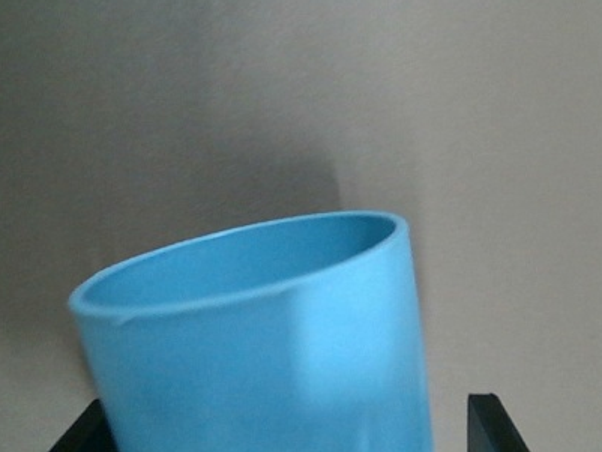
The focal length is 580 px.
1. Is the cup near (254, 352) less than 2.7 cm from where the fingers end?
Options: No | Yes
No
